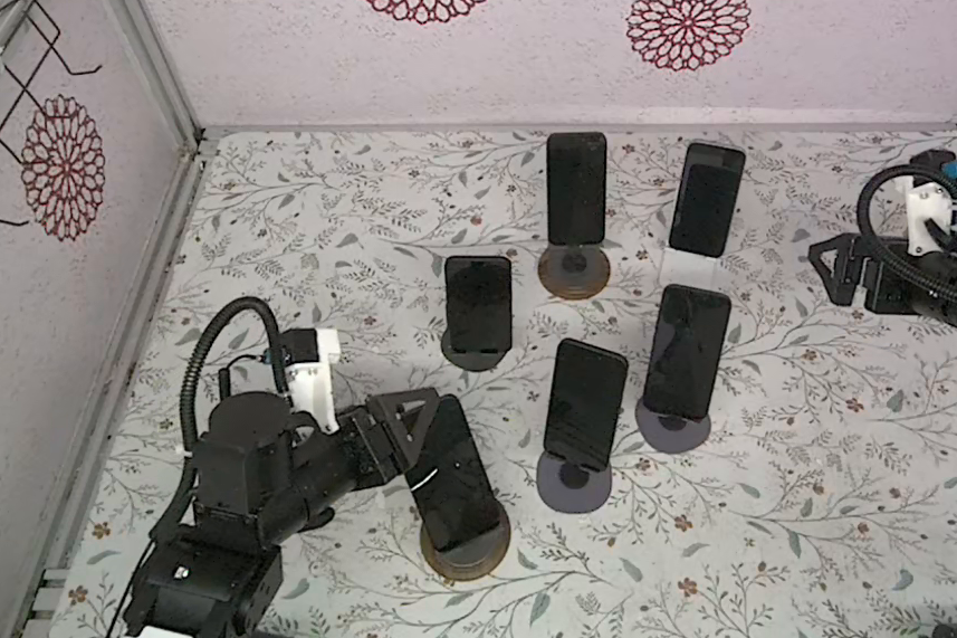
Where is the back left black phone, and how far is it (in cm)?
(576, 172), 97.6 cm
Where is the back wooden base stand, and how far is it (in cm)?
(570, 272), 107.4 cm
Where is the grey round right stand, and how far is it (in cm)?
(667, 431), 93.7 cm
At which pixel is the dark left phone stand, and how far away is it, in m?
(466, 349), 0.961 m
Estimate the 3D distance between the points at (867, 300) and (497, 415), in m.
0.432
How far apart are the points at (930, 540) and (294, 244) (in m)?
0.830
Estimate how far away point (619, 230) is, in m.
1.124
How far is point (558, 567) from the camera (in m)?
0.849
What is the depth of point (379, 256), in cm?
109.8
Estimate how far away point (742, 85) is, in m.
1.237
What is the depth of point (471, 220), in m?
1.136
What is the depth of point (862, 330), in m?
1.024
